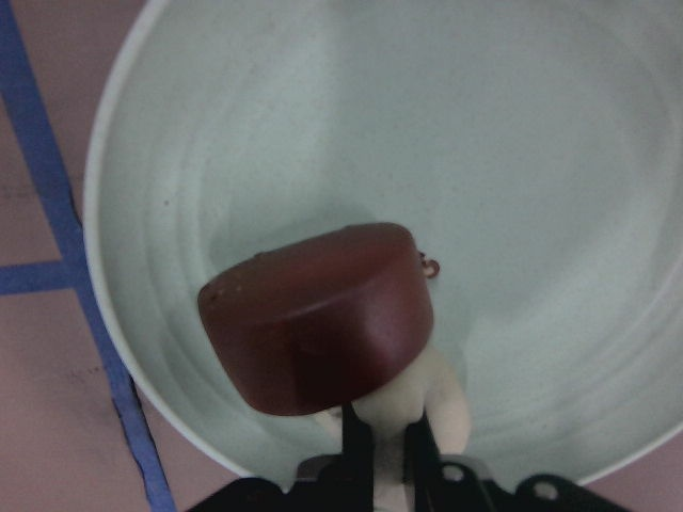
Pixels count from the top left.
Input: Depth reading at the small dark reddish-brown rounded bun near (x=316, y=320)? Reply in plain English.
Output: From where the picture was taken, the small dark reddish-brown rounded bun near (x=316, y=320) is about 117 millimeters away.
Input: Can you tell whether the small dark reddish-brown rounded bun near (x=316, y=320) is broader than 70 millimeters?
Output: no
